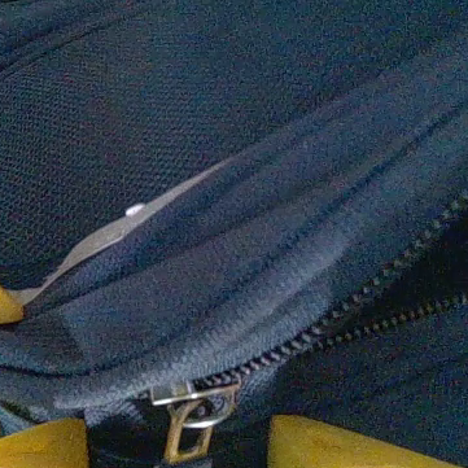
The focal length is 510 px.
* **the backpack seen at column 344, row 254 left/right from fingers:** 0.023 m to the right
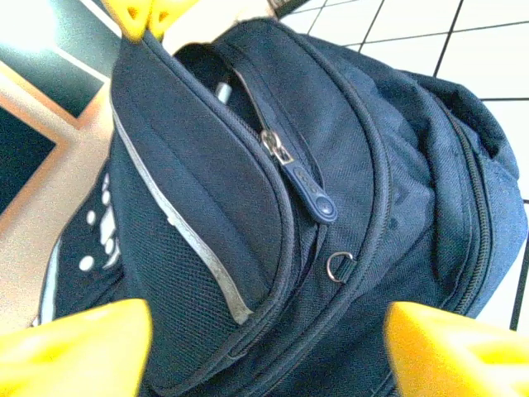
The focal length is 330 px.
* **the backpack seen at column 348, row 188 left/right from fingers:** 0.038 m to the right
